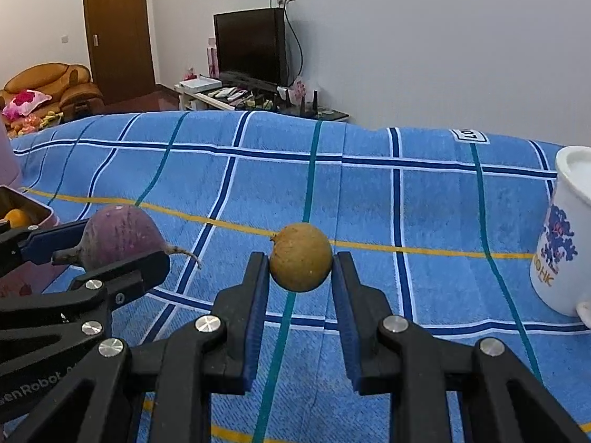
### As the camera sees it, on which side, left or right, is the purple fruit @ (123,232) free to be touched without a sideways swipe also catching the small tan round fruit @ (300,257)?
Left.

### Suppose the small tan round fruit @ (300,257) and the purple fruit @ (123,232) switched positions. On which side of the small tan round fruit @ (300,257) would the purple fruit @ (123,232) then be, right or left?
Right.

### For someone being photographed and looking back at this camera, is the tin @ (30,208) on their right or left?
Right.

